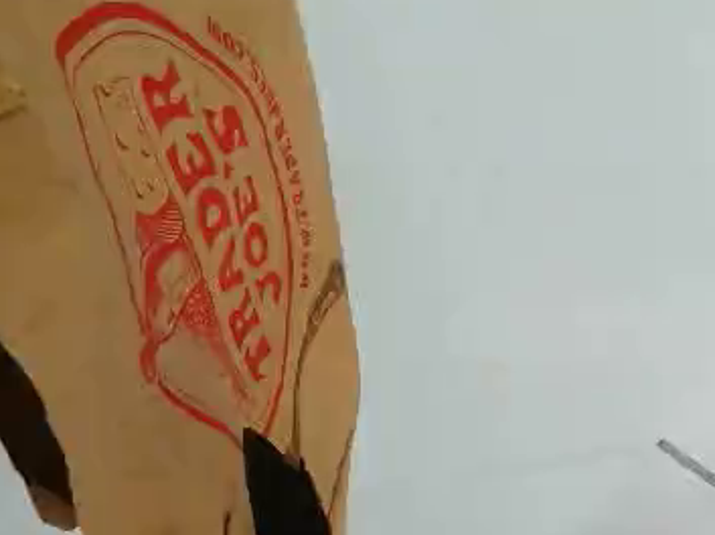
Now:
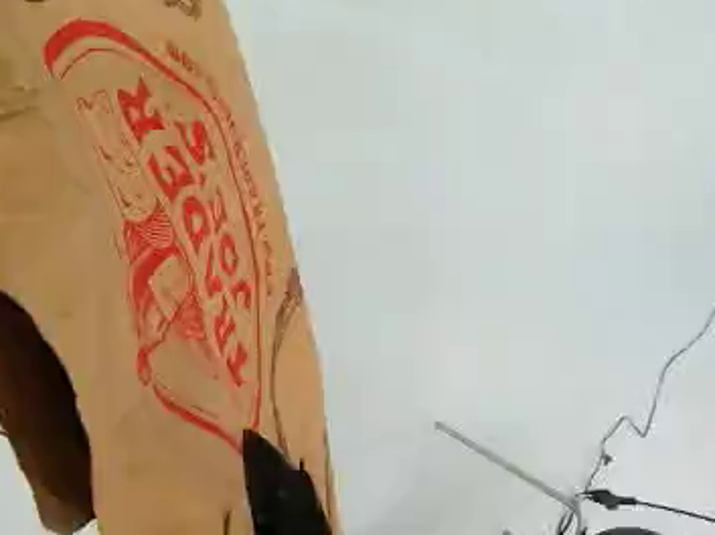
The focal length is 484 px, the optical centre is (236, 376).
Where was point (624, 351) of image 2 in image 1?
out of view
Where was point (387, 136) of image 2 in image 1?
[669, 18]
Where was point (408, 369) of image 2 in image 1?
[635, 368]
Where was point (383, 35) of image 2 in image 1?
out of view
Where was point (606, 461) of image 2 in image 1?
out of view
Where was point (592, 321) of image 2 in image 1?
out of view
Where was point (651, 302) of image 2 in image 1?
out of view
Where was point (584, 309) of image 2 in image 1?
out of view
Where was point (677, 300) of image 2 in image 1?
out of view
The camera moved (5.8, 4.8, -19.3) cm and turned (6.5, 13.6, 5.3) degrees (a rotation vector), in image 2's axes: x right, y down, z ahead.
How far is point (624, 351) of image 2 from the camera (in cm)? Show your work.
Same point in image 1: out of view, so can't triangulate
Depth by eye: about 152.0 cm
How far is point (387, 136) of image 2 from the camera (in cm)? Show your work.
Same point in image 1: (669, 18)
Lens distortion: too large to triangulate
Depth by eye: about 98.2 cm
